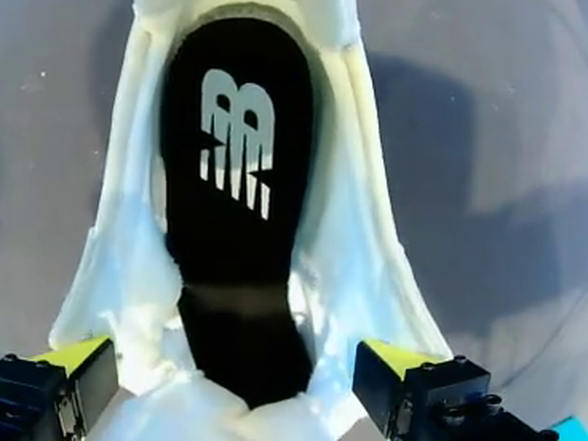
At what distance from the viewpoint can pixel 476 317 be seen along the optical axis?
223mm

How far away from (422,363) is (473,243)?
149 millimetres

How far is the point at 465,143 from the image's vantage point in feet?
0.604

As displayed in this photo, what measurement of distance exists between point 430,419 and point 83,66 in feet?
0.691

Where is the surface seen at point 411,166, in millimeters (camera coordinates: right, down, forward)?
(68, -30, 184)

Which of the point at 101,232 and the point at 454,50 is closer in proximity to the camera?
the point at 101,232

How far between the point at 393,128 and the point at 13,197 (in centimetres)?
23.2

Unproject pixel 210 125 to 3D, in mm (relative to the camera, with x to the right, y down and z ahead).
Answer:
(-32, -37, 125)

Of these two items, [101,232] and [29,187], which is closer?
[101,232]

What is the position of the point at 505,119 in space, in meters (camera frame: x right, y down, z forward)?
(0.142, -0.064, 0.184)

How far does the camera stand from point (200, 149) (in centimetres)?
12.8

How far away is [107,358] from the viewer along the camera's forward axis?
83 mm

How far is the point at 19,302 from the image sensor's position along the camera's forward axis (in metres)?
0.176

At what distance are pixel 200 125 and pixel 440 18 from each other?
0.155m

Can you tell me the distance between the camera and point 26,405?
0.151 feet

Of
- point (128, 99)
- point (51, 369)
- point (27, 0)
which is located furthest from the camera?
point (27, 0)

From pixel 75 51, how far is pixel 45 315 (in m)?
0.176

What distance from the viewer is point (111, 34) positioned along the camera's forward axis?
14.2 cm

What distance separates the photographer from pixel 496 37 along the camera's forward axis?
0.552 ft

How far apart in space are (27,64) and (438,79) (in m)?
0.241

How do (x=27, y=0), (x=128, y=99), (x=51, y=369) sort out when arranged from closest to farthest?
(x=51, y=369)
(x=128, y=99)
(x=27, y=0)

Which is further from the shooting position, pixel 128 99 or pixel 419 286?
pixel 419 286

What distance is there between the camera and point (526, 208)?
20.4cm
